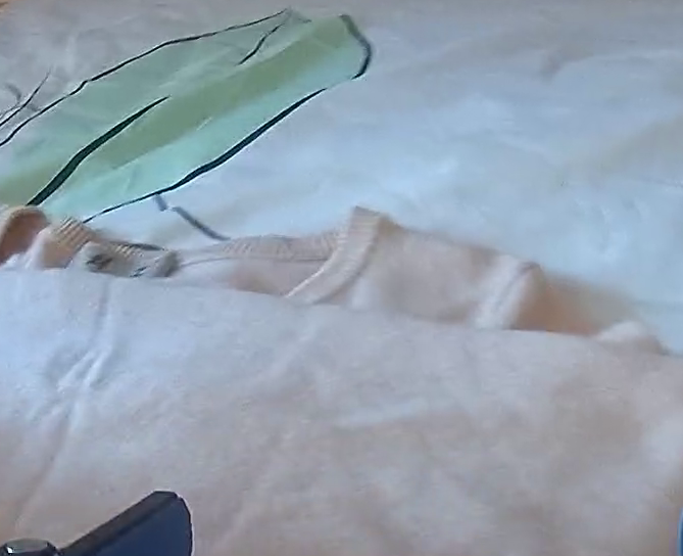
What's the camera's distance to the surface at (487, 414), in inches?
8.0 inches
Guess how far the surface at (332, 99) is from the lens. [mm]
403 millimetres
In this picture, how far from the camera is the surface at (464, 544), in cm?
17.6 centimetres
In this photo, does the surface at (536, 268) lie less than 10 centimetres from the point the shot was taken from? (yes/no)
no
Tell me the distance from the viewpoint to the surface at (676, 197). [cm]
29.6 centimetres
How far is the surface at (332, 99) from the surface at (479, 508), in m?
0.271 metres
